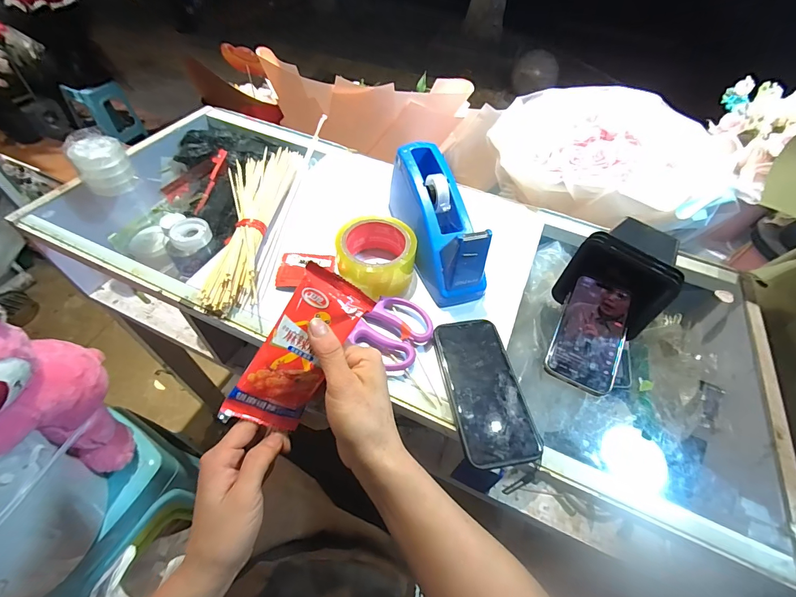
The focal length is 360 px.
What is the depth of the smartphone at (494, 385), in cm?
38.3
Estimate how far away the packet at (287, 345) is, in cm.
28.9
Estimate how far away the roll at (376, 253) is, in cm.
46.6
